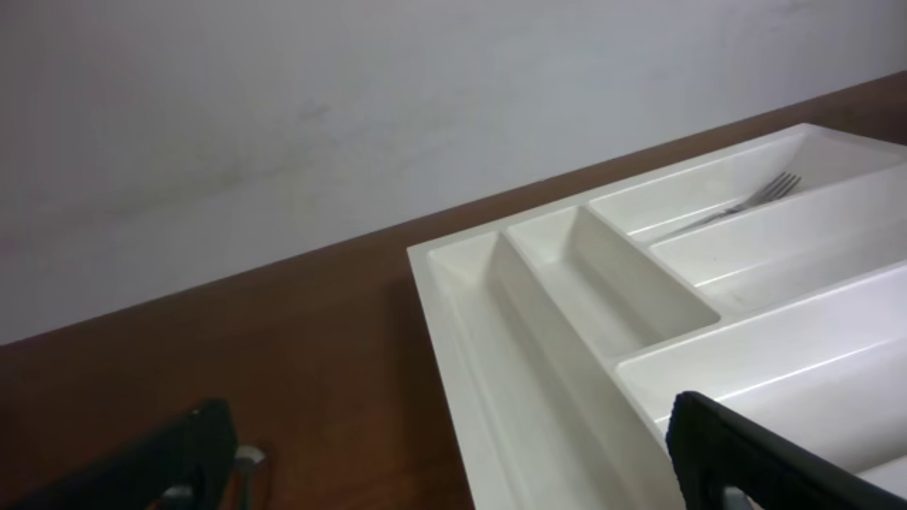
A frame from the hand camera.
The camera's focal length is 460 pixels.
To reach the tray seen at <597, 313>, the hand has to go right.
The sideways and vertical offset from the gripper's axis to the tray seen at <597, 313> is 11.6 cm right and 13.5 cm down.
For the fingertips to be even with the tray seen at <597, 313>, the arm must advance 24.6 cm.
